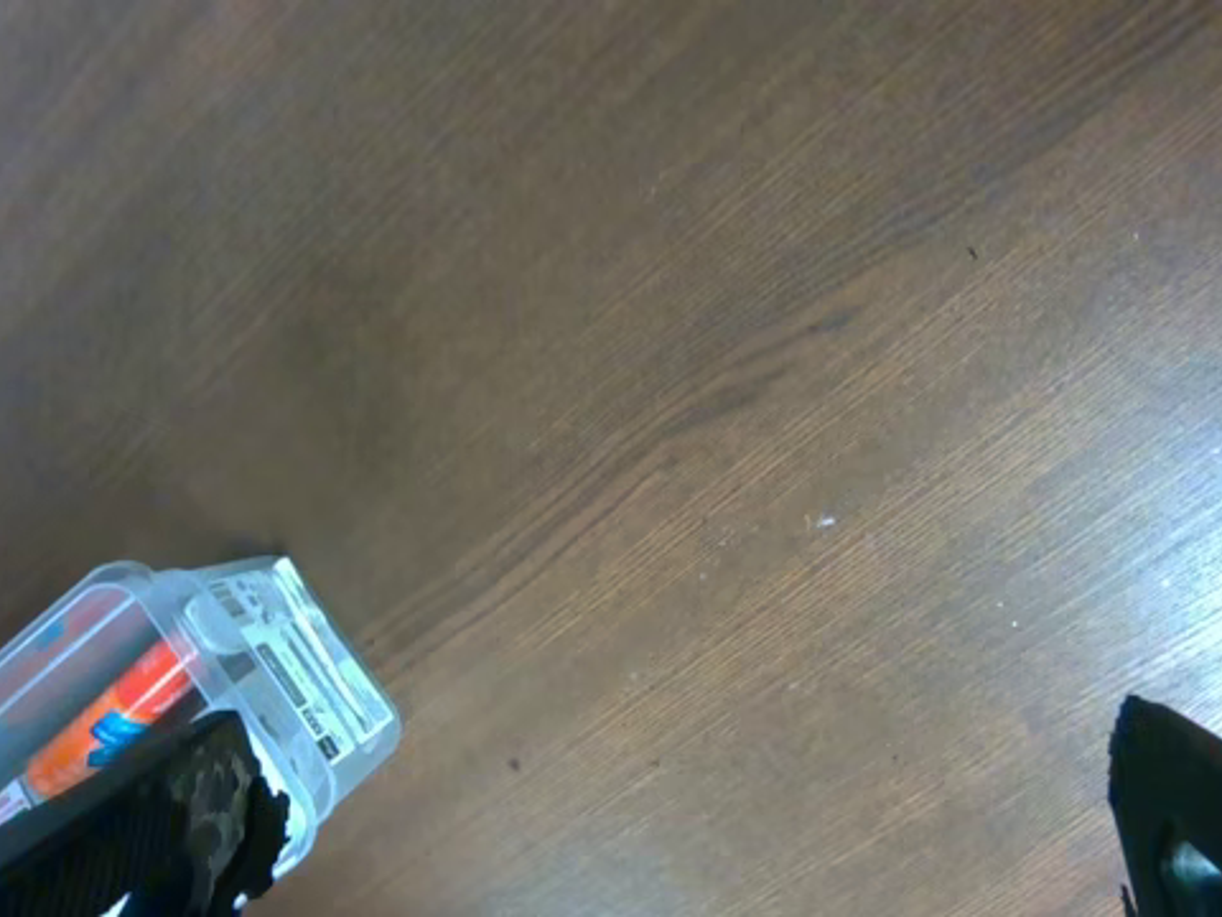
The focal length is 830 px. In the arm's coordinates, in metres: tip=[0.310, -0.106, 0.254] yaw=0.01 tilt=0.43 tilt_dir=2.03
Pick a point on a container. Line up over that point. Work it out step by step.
Container: pixel (238, 620)
Spot straight below the gripper: (773, 510)
Error right in the picture ≈ -0.217 m
Error up in the picture ≈ -0.047 m
Picture right, in the arm's axes = (cos(yaw), sin(yaw)) = (cos(0.01), sin(0.01)) = (1.000, 0.010)
Picture up, in the arm's axes = (-sin(yaw), cos(yaw)) = (-0.010, 1.000)
Move = error right · picture right + error up · picture up = -0.217 · (1.000, 0.010) + (-0.047) · (-0.010, 1.000) = (-0.217, -0.049) m
Goal = tip + move = (0.310, -0.106) + (-0.217, -0.049) = (0.093, -0.155) m
Length of the move = √((-0.217)² + (-0.049)²) = 0.222 m
Lined up to begin with (within 0.02 m)? 0.222 ≥ 0.02, so no
